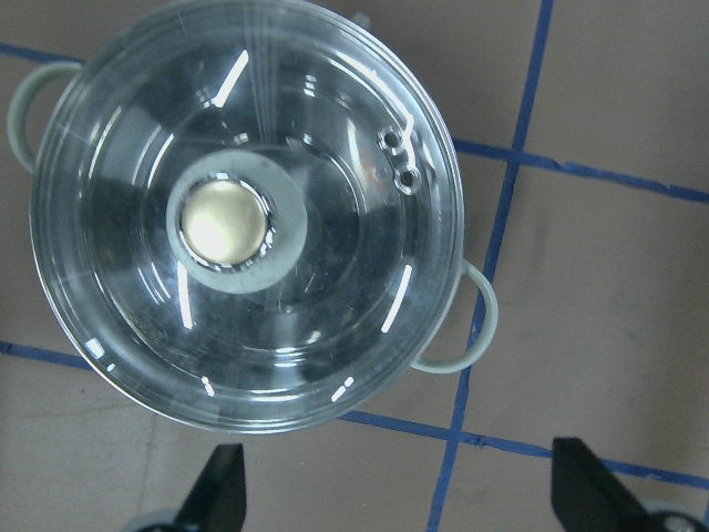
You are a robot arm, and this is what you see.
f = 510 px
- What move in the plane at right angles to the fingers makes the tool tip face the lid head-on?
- left by 6.1 cm, up by 8.1 cm
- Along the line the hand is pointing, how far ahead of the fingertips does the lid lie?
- approx. 7.6 cm
